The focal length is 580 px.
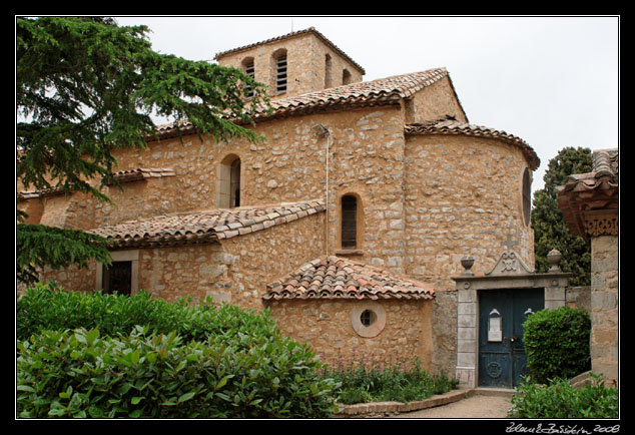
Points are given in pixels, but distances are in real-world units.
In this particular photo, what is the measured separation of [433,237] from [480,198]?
154 centimetres

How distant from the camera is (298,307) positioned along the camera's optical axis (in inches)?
455

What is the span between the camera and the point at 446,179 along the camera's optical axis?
13.9 m

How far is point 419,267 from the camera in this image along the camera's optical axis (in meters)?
13.6

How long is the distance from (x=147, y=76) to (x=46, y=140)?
6.48ft

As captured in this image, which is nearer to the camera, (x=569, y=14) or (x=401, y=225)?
(x=569, y=14)

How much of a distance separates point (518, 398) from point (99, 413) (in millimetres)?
5165

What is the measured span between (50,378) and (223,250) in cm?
606

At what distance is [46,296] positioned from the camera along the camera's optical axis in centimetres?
773

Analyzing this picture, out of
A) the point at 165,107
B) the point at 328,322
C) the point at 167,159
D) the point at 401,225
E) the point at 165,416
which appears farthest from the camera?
the point at 167,159

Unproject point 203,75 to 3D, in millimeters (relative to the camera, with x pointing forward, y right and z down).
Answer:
(9828, -1935, -2412)

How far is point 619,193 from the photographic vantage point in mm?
6277

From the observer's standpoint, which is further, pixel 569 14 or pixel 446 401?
pixel 446 401

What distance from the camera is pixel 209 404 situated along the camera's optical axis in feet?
16.3

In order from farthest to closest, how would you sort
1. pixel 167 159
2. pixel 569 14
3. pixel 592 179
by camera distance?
pixel 167 159 → pixel 592 179 → pixel 569 14

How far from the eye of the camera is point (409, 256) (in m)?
13.7

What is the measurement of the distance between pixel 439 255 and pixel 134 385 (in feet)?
32.3

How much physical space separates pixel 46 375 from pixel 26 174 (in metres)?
6.41

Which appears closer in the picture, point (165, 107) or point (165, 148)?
point (165, 107)

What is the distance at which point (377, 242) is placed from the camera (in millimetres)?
13531

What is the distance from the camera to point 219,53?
24.7 m

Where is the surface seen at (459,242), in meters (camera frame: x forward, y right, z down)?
(13.65, 3.35, 0.58)

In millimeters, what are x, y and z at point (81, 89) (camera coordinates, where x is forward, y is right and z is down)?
(10211, -4171, -2258)
